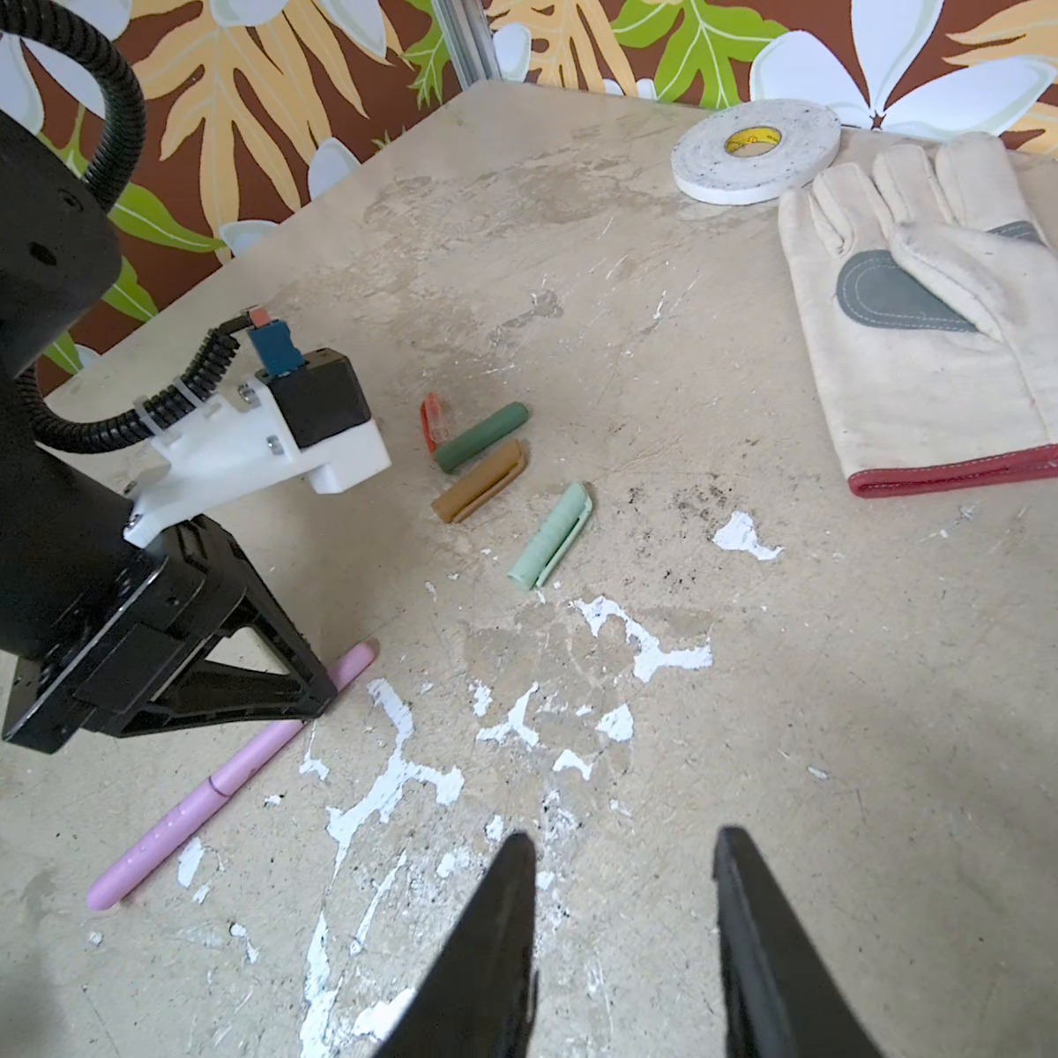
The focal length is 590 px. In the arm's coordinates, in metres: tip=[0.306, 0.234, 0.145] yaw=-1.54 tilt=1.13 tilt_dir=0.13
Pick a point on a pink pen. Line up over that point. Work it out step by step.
Pink pen: at (213, 787)
Going straight down, the gripper lands at: (703, 945)
Offset right in the picture ≈ -0.206 m
Offset up in the picture ≈ 0.055 m
Picture right, in the arm's axes = (cos(yaw), sin(yaw)) = (cos(-1.54), sin(-1.54)) = (0.031, -1.000)
Picture up, in the arm's axes = (-sin(yaw), cos(yaw)) = (1.000, 0.031)
Move = offset right × picture right + offset up × picture up = -0.206 × (0.031, -1.000) + 0.055 × (1.000, 0.031) = (0.049, 0.208) m
Target = tip + move = (0.306, 0.234) + (0.049, 0.208) = (0.355, 0.442) m
Distance to move = √(0.049² + 0.208²) = 0.214 m
Lined up before moving (within 0.02 m)? 0.214 ≥ 0.02, so no
